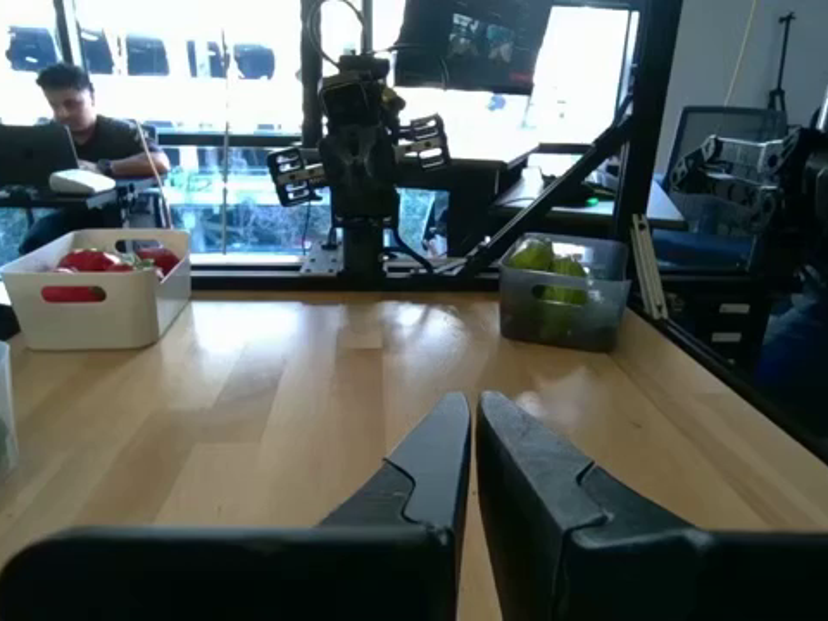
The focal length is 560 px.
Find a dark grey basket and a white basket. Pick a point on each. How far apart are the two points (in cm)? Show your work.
Dark grey basket: at (559, 325), depth: about 60.3 cm
White basket: at (126, 321), depth: about 55.7 cm
Gap in the image plane: about 44.5 cm
Depth gap = 60.3 - 55.7 = 4.6 cm
Straight-line distance = sqrt(gap in the image plane^2 + depth gap^2) = sqrt(44.5^2 + 4.6^2) = 44.7 cm
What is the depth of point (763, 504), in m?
0.372
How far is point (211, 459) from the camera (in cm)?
39.9
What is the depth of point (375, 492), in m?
0.065
